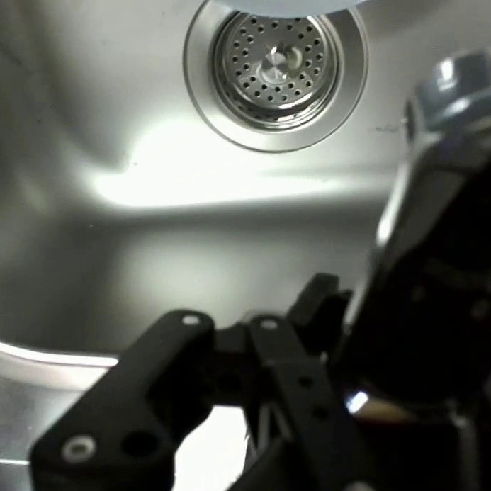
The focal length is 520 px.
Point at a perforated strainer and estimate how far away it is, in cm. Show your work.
Location: (275, 52)
Opposite edges: (214, 69), (335, 75)
Size in pixels = sqrt((335 - 214)**2 + (75 - 69)**2) = 121 px
Real size ~ 8.5 cm
Depth = focal length * real size / size in pixels = 520 * 8.5 / 121 = 36.5 cm
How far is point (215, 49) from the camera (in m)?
0.359
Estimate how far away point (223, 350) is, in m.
0.116
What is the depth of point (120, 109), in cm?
39.3
